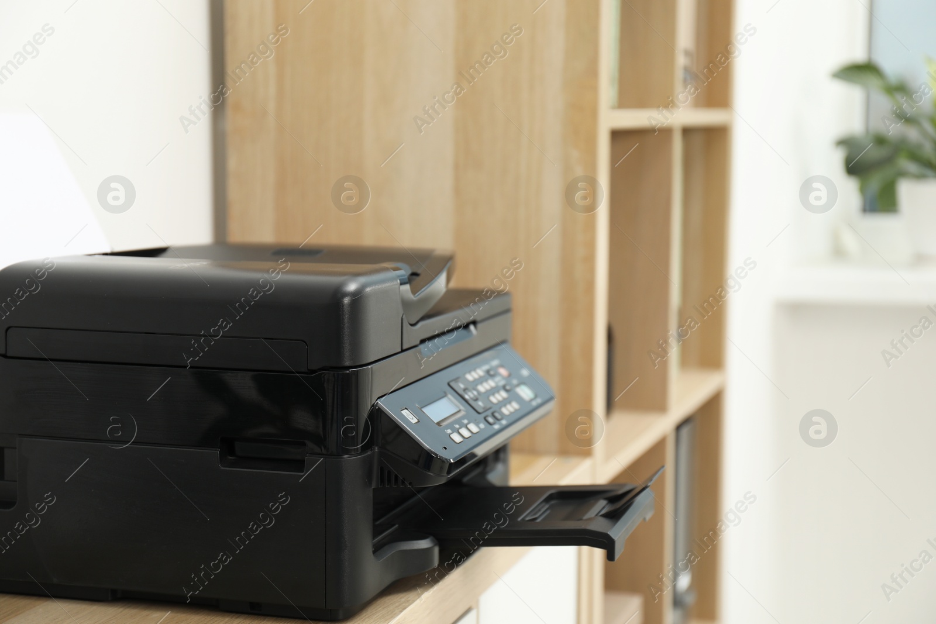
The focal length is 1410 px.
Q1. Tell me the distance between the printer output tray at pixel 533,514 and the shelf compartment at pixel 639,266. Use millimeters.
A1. That's roughly 711 millimeters.

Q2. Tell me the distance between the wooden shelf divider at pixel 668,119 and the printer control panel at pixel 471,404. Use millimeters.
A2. That's roughly 679 millimeters.

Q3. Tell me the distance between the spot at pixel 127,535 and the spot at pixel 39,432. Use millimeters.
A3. That's roughly 112 millimeters.

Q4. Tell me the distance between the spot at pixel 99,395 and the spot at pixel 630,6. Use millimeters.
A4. That's roughly 971 millimeters.

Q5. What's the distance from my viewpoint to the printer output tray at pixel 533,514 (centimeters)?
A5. The printer output tray at pixel 533,514 sits about 122.2 centimeters away.

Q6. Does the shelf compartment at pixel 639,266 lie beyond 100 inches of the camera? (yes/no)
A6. no

